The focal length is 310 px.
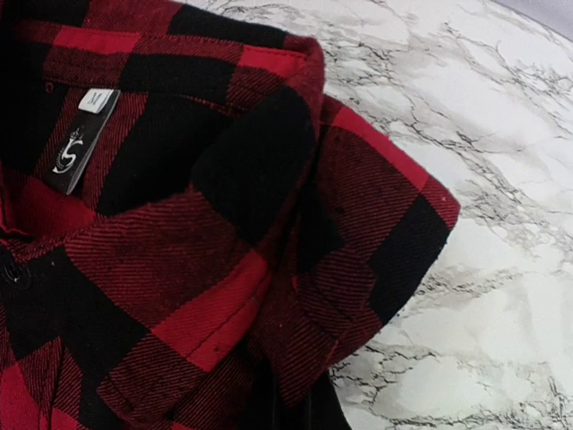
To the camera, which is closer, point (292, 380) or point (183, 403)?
point (292, 380)

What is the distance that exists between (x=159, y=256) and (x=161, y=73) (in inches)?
4.61

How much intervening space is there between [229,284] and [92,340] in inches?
2.19

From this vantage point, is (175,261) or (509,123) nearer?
(175,261)

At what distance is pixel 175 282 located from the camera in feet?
0.305

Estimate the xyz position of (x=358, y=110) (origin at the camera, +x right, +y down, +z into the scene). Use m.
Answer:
(0.059, -0.075, 0.215)

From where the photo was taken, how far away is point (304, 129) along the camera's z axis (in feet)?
0.334

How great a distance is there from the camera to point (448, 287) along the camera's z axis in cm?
17.6

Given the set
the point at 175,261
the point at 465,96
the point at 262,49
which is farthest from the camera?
the point at 465,96

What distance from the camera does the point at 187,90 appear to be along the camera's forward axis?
15.3cm

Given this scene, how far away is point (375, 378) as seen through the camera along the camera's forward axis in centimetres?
17.1

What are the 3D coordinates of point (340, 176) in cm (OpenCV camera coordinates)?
(2.0, -1.2, 10.0)

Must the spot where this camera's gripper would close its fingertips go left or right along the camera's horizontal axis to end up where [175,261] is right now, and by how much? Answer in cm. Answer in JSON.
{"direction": "left", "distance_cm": 3.4}

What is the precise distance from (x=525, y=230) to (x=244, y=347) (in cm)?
20.3

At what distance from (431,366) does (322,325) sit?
138mm

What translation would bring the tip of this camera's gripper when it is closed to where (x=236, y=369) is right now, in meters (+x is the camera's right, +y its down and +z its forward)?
(-0.016, 0.002, 0.003)

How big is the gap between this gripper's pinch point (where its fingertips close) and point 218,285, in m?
0.035

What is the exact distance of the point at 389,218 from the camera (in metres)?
0.092

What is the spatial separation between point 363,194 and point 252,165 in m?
0.037

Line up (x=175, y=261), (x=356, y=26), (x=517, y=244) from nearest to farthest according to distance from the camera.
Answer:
(x=175, y=261)
(x=517, y=244)
(x=356, y=26)

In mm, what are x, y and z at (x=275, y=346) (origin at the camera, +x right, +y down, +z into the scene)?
(-1, 39, 85)

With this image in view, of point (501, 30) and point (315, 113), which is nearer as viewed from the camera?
point (315, 113)

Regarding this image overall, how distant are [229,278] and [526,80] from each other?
290mm

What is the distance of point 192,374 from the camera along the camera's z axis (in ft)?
0.305

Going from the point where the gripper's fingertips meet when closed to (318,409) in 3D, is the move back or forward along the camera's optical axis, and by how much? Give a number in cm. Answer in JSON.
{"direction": "back", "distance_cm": 3.2}

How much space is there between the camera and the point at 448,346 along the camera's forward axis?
16.6 centimetres

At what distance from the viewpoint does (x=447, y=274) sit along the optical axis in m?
0.178
